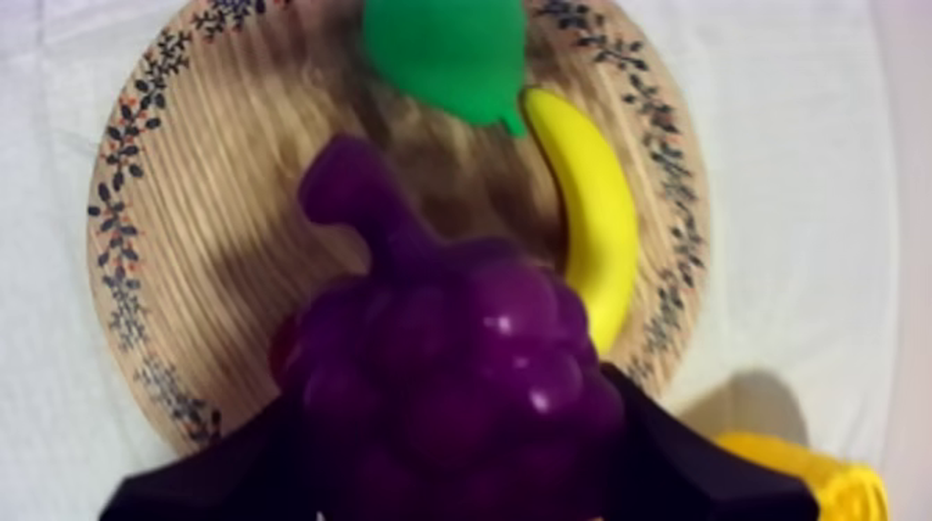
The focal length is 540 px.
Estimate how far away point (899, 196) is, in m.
0.328
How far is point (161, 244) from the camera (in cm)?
20.8
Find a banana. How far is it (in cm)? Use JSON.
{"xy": [597, 222], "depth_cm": 22.8}
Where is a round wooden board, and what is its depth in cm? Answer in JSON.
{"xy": [167, 250], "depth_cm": 20.9}
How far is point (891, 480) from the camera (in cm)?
37.9
